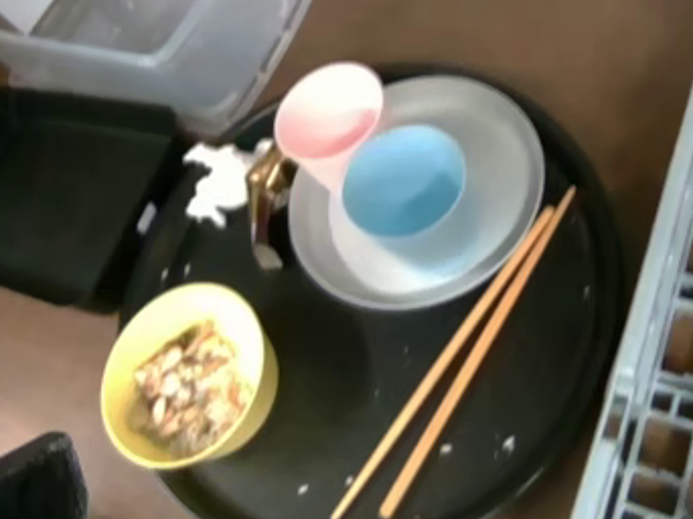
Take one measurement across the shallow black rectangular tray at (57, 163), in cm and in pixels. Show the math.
Physical size ≈ 18.8 cm
Edges: (5, 284), (68, 96)
Size in pixels = √((68 − 5)² + (284 − 96)²) = 198 px
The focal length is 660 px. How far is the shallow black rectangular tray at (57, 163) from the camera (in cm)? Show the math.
Depth = focal length × physical size ÷ size in pixels = 660 × 18.8 ÷ 198 = 62.7 cm
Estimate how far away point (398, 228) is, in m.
0.404
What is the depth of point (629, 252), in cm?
42.1
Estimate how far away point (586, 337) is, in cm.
39.7
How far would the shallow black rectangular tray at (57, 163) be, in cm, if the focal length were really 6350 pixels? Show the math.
Depth = focal length × physical size ÷ size in pixels = 6350 × 18.8 ÷ 198 = 602.9 cm
